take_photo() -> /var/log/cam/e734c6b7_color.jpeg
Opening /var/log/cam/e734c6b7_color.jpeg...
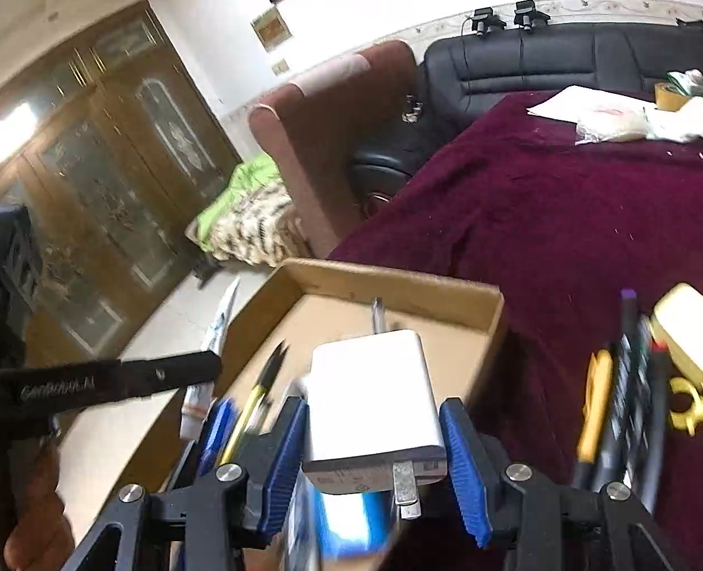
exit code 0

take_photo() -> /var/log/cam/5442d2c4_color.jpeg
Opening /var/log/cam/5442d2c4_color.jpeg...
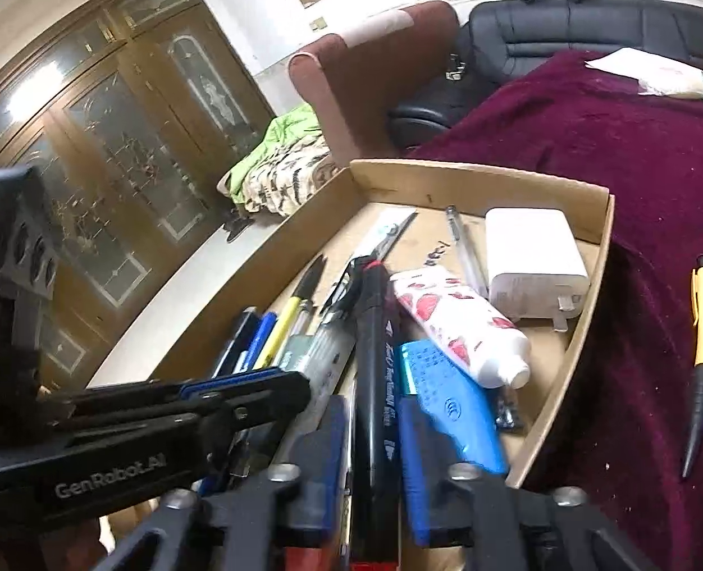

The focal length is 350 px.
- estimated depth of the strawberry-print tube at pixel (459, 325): 128 mm
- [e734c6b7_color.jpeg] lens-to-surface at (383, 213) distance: 373 mm
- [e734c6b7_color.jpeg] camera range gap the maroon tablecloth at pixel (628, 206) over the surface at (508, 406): 71 mm
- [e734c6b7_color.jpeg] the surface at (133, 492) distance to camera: 60 mm
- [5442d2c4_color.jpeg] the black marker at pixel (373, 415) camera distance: 116 mm
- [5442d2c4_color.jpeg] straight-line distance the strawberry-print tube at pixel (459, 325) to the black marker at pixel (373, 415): 48 mm
